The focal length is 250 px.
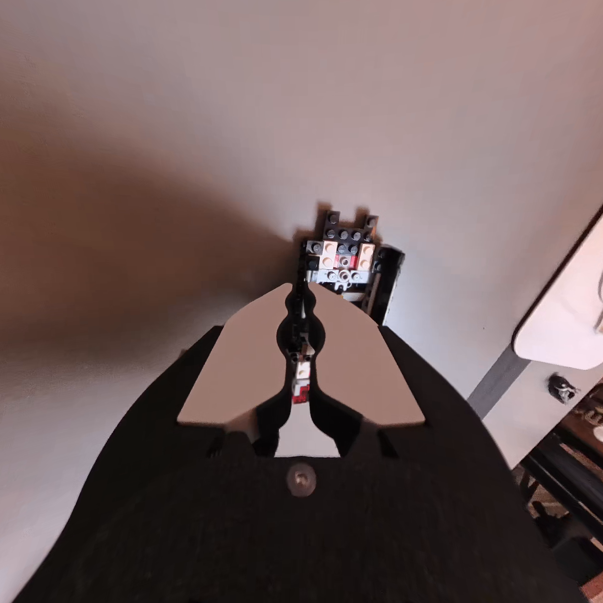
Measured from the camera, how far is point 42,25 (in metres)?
0.091

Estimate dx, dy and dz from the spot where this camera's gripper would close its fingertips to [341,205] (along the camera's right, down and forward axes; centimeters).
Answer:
(2.3, -4.7, 0.1)

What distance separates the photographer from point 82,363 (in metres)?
0.148

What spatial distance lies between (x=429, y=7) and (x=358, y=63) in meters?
0.040

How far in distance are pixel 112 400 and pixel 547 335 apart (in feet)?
1.198

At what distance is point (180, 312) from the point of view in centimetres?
15.0

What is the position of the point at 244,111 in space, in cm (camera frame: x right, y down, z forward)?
(-2.6, -8.8, 11.7)

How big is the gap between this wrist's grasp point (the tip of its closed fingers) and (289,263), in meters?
0.019

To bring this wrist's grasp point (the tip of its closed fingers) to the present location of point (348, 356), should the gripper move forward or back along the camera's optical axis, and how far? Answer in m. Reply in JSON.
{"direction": "back", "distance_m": 0.061}

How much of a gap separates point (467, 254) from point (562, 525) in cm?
244.4

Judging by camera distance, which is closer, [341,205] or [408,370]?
[408,370]

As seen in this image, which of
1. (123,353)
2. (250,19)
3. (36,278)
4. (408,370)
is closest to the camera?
(408,370)

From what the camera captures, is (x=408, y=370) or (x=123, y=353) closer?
(x=408, y=370)

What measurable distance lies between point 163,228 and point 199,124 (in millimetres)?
51

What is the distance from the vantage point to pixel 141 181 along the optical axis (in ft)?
0.388

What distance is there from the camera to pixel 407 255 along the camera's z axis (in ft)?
0.560

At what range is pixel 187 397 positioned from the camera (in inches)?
2.73

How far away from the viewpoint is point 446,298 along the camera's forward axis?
195 mm

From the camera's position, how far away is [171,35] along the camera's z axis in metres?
0.101

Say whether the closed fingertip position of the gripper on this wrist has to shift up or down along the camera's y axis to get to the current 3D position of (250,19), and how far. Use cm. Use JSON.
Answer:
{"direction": "up", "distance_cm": 10.8}

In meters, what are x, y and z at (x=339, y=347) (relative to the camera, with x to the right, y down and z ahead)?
(0.013, 0.016, 0.086)

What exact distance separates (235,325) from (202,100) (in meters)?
0.100

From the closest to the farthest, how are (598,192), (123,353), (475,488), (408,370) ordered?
(475,488), (408,370), (123,353), (598,192)

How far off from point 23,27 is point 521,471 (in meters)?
3.112

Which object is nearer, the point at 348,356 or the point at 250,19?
the point at 348,356

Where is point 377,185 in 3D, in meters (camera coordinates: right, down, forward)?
(0.044, -0.067, 0.146)

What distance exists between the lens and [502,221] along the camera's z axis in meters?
0.177
